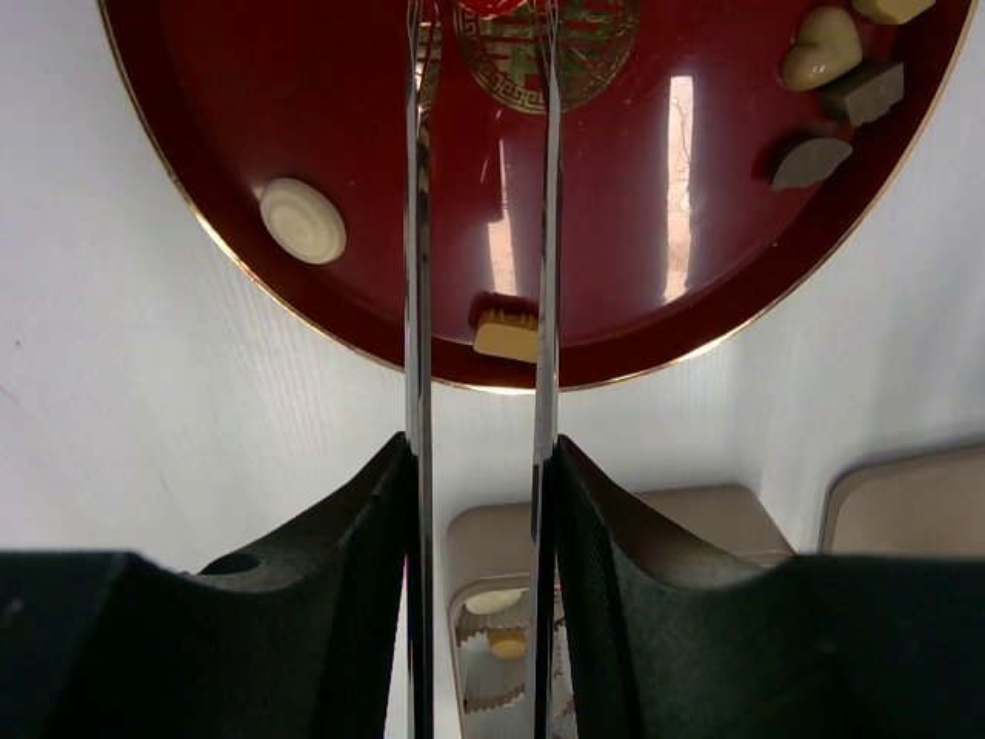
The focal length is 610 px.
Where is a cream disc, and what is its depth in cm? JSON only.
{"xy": [303, 220], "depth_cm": 24.1}
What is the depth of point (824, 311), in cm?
29.6
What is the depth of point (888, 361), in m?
0.313
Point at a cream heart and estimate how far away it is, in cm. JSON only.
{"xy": [819, 50], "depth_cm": 22.8}
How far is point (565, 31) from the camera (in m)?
0.228
